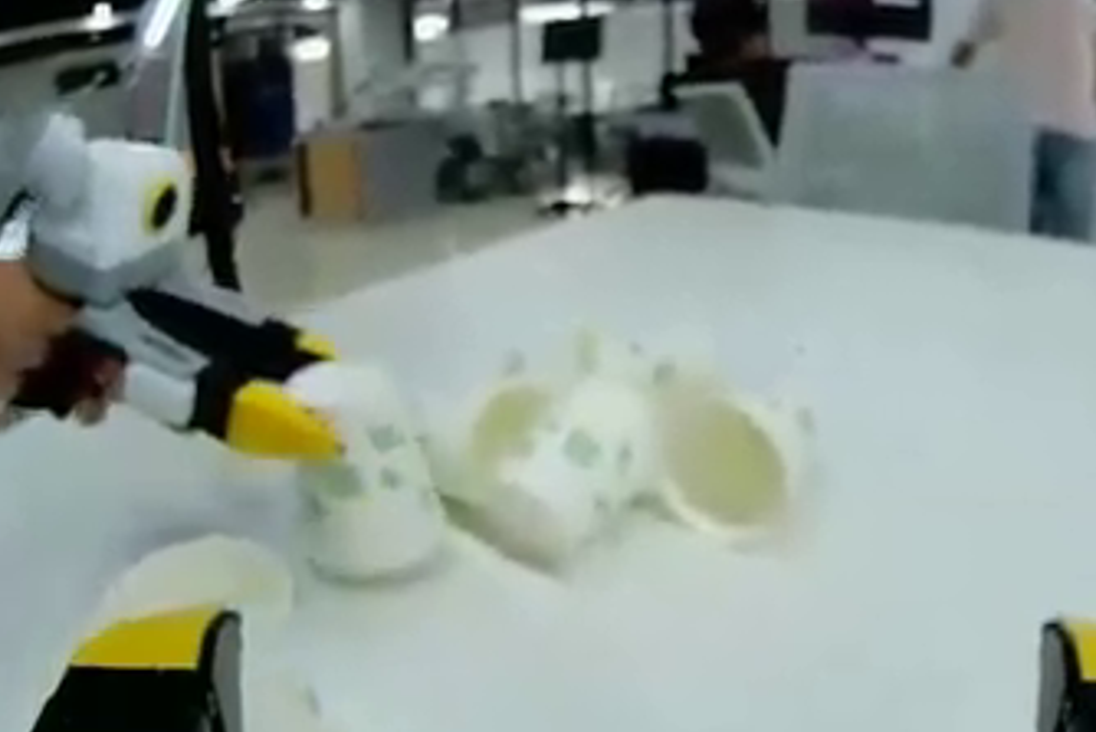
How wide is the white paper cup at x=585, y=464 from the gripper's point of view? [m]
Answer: roughly 0.057 m
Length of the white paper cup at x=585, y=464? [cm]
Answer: roughly 10.2 cm
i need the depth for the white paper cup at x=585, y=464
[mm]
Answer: roughly 316 mm
